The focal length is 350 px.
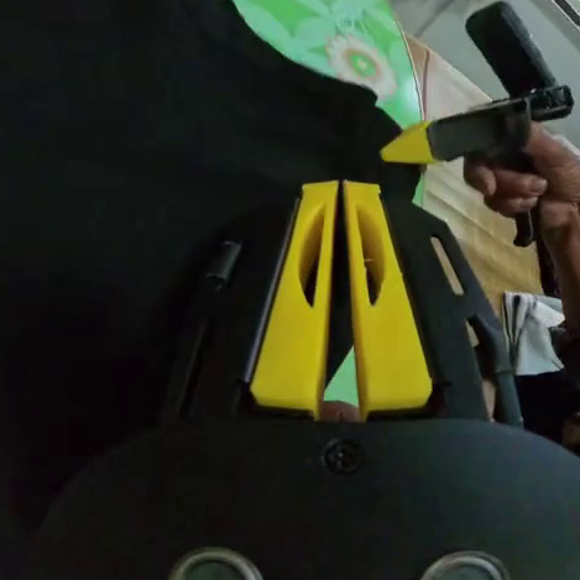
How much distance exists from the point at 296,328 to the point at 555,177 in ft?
0.734

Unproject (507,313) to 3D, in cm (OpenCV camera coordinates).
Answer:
(54.1, 8.8, 78.1)

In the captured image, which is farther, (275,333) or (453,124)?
(453,124)

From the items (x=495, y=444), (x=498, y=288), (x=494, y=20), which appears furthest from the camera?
(x=498, y=288)

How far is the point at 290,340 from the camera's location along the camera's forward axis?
0.078 meters

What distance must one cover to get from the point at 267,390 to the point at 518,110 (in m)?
0.209

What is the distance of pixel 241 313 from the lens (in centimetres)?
8.3

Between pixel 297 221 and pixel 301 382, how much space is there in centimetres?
5.1

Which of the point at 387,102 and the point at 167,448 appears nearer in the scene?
the point at 167,448

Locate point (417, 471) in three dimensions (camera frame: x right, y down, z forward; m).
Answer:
(0.019, 0.031, 0.052)

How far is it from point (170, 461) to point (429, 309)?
63mm

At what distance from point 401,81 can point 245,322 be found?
32.2cm

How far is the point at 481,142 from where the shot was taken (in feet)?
0.580

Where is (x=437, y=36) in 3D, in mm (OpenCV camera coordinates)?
(881, -1479, 1559)

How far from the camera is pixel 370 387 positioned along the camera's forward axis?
69 mm

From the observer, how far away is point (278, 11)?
9.66 inches

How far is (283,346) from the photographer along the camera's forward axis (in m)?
0.077

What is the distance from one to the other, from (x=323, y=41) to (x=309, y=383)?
0.308 m

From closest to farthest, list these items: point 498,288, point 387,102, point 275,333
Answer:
point 275,333
point 387,102
point 498,288

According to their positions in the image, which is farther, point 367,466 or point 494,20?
point 494,20

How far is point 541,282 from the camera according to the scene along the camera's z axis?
0.888m

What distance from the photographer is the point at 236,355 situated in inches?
2.98

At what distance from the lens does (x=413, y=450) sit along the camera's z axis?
5.4 cm
